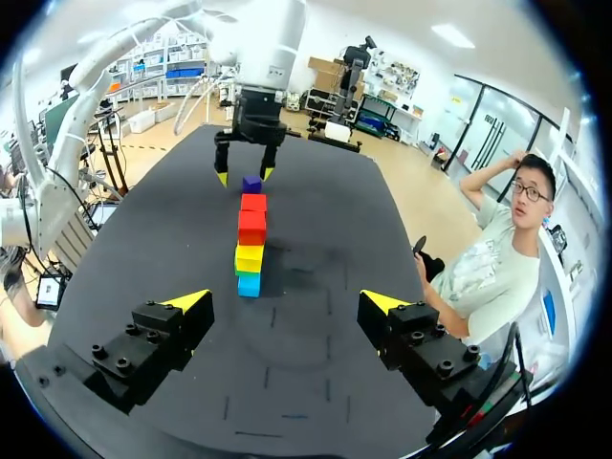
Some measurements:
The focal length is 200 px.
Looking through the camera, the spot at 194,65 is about 273 centimetres away.
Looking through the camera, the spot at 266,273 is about 31 centimetres away.
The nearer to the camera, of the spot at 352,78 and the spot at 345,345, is the spot at 345,345.
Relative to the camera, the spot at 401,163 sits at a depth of 261 centimetres.
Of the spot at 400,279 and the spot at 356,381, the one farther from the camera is the spot at 400,279.
